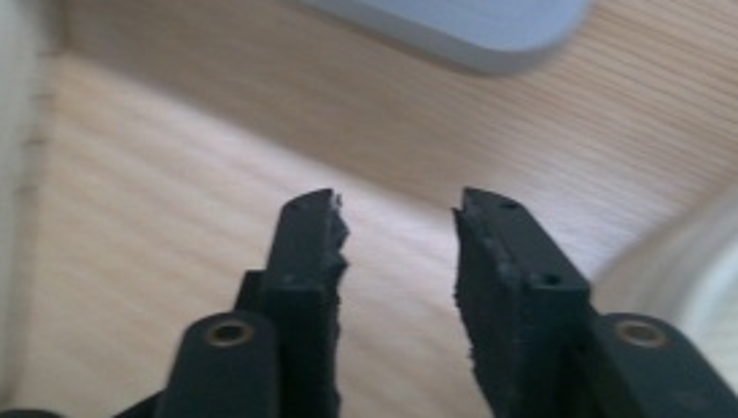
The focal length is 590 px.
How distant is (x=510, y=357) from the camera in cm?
8.0

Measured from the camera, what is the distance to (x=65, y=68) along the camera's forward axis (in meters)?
0.183

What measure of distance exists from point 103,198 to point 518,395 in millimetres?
135

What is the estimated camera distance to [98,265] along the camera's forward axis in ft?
0.533

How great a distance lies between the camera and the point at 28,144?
17.6 centimetres

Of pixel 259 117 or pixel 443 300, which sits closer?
pixel 443 300

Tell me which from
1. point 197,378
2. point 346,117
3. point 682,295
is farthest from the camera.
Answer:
point 346,117

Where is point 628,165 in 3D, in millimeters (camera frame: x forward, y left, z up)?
(156, -68, 11)

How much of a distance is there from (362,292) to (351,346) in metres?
0.014

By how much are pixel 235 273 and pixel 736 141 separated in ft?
0.449

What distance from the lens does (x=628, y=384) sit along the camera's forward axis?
0.063 meters

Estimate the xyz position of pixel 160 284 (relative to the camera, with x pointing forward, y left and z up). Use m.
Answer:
(0.159, 0.057, -0.021)

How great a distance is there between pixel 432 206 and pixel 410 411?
2.07 inches

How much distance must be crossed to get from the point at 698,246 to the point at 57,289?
171 mm

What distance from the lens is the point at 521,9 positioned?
0.161 meters

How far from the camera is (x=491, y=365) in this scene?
0.293 ft

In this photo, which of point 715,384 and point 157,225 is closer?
point 715,384

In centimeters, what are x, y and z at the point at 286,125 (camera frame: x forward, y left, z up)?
(16.9, 2.4, 2.4)

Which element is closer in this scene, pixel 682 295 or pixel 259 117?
pixel 682 295

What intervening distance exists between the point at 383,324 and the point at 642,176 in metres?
0.078

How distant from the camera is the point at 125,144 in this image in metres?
0.173

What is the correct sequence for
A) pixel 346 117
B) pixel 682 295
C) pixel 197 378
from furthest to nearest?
pixel 346 117
pixel 682 295
pixel 197 378

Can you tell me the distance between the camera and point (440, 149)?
163 mm
